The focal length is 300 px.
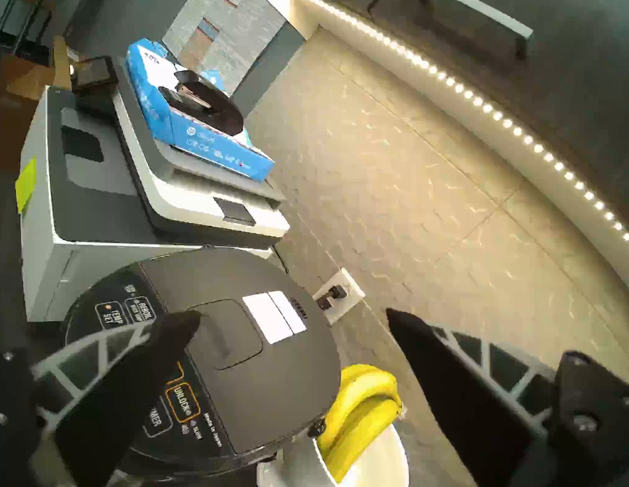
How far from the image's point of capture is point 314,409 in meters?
0.260

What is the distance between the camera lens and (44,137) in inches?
15.20

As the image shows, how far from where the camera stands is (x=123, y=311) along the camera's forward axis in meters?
0.195

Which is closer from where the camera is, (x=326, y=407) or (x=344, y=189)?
(x=326, y=407)

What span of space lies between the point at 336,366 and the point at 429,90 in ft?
1.553

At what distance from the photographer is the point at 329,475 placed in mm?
359

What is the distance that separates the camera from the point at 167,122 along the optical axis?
37.4 cm

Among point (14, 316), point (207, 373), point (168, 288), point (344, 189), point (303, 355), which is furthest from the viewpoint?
point (344, 189)

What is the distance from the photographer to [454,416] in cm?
7.8

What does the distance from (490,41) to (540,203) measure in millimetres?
365

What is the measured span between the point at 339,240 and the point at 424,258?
179 millimetres

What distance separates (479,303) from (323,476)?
1.204ft

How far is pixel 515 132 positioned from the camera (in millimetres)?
347

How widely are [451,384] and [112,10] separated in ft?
8.690

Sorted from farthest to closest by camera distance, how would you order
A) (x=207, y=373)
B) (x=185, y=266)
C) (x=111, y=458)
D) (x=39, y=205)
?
(x=39, y=205)
(x=185, y=266)
(x=207, y=373)
(x=111, y=458)

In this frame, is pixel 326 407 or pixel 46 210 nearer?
pixel 326 407

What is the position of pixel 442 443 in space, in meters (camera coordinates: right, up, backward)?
(0.239, -0.368, -0.514)

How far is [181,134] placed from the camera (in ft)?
1.297

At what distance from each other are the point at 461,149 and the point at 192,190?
47.0 cm

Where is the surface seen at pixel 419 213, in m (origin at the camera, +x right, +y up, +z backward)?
(0.199, 0.056, -0.570)

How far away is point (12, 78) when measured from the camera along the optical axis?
52.88 inches

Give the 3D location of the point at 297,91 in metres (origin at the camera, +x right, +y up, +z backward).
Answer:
(-0.041, 0.387, -0.736)

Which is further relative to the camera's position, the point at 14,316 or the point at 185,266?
the point at 14,316
